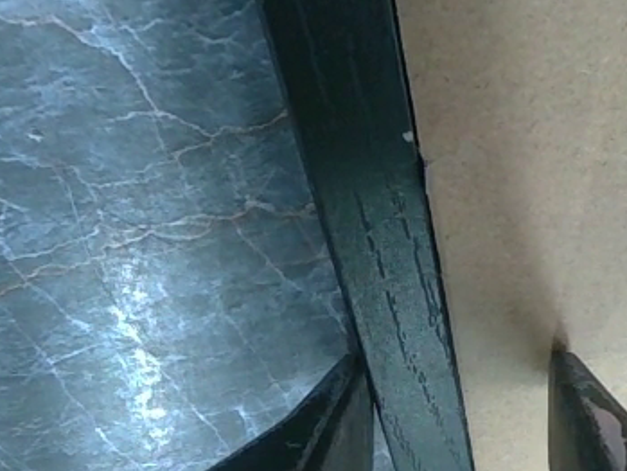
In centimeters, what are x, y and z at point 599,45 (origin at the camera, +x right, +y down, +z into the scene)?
(3.9, -2.6, 10.2)

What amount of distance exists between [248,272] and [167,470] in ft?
0.190

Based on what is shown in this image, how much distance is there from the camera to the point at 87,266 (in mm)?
132

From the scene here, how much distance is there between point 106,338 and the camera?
143 millimetres

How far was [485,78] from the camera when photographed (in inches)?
4.12

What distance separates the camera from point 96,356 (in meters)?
0.145

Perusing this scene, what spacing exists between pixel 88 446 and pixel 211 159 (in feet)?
0.238

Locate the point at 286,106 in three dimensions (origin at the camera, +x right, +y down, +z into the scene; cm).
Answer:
(-0.3, -1.8, 11.5)

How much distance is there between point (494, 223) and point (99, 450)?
0.305 feet

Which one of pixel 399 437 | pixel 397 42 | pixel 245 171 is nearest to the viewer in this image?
pixel 397 42

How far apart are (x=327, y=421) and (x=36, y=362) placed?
0.206 feet

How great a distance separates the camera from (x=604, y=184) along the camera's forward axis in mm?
117

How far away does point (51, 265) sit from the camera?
0.131 meters

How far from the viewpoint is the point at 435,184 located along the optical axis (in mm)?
116

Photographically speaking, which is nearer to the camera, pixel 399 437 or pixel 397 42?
pixel 397 42

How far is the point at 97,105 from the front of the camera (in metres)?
0.114

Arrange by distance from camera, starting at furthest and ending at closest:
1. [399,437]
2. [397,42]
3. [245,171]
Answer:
[399,437] > [245,171] > [397,42]

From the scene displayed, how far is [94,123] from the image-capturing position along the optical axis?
0.380 feet

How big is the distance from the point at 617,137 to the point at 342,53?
4.3cm

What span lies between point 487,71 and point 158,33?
1.70 inches

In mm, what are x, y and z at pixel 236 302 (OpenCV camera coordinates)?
(-13, 12, 139)

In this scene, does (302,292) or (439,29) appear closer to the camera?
(439,29)

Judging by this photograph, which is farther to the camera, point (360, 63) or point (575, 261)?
point (575, 261)
